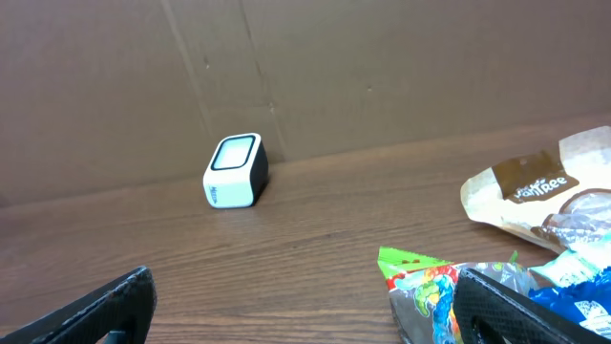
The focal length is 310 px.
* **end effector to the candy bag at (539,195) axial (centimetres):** 21.1
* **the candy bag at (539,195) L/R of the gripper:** right
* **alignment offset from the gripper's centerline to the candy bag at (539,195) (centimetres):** right by 24.6; down by 8.6
